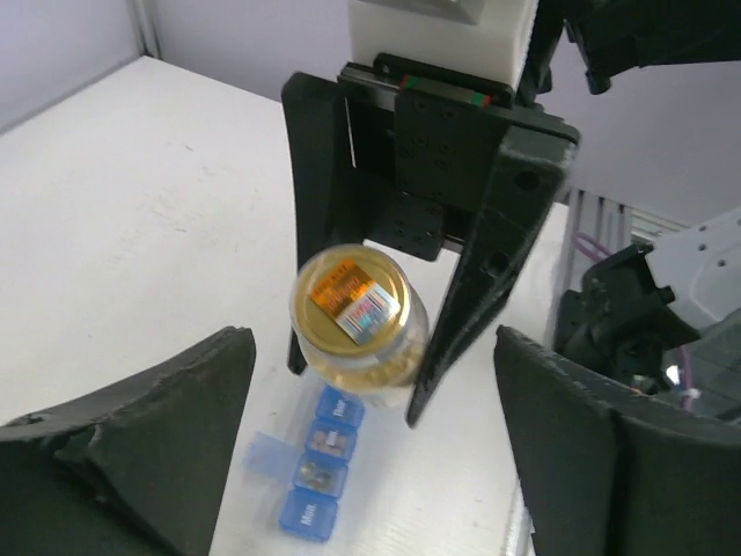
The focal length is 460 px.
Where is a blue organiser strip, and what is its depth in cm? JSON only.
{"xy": [309, 509], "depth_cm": 33.0}
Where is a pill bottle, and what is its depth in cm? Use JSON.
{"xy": [359, 315], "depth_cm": 14.6}
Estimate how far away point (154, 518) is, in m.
0.086
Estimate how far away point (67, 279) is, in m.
0.449
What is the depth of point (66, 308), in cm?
42.9
